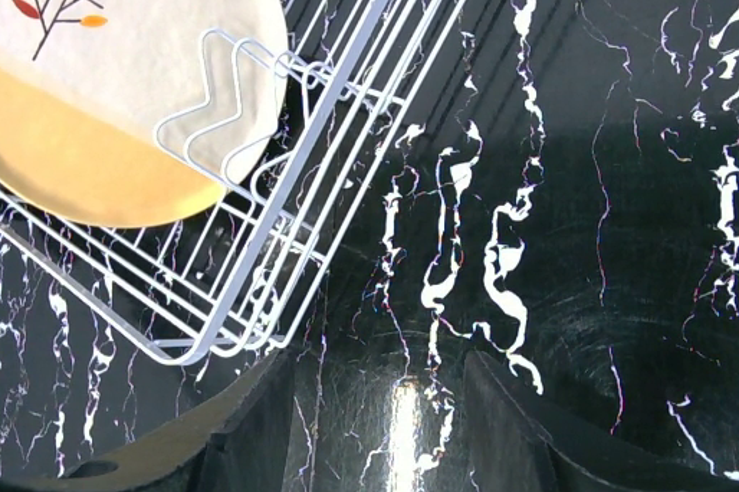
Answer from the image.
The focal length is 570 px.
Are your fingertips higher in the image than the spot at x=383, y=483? Yep.
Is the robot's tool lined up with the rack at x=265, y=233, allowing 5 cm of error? Nope.
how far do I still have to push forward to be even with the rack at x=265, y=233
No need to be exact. 12 cm.
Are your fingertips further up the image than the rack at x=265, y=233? Nope.
